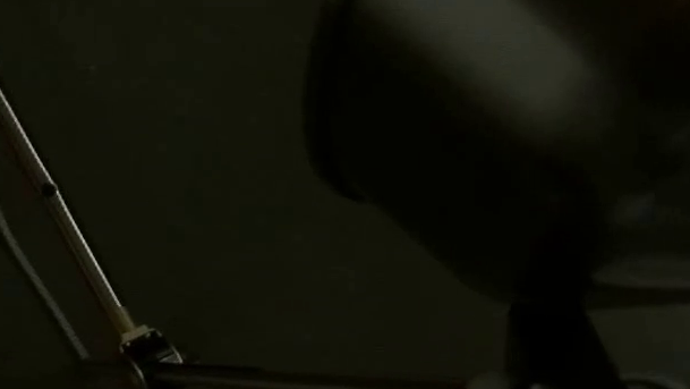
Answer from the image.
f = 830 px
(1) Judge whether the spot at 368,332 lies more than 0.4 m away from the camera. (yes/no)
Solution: Yes.
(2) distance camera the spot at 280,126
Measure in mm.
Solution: 886 mm.
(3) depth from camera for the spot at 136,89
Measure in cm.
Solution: 88.1 cm.
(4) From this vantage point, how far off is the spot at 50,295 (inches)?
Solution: 31.9 in.
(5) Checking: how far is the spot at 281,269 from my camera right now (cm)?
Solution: 84.9 cm.
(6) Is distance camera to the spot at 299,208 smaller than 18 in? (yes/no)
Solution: No.
